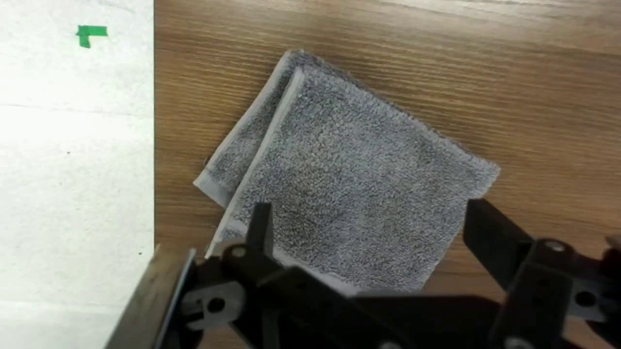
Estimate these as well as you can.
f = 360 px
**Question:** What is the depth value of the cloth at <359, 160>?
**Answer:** The camera is 27.3 cm from the cloth at <359, 160>.

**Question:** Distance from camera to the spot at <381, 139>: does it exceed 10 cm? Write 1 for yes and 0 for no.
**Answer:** 1

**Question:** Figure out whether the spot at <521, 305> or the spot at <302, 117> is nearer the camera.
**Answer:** The closer one is the spot at <521, 305>.

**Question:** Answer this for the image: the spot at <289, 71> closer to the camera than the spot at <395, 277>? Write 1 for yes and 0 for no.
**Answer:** 1

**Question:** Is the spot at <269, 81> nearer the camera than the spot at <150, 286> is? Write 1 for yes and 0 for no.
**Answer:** 0

